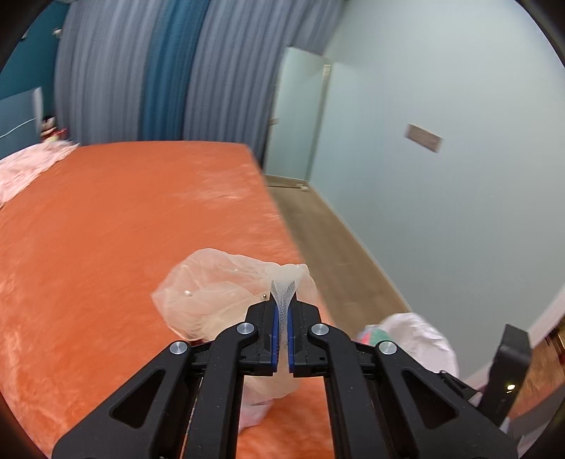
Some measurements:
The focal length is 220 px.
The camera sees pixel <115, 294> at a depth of 36 cm.
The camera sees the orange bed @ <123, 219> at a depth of 56 cm.
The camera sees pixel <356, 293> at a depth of 121 cm.
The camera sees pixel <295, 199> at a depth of 202 cm.
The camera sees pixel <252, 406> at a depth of 25 cm.
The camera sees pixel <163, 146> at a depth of 117 cm.
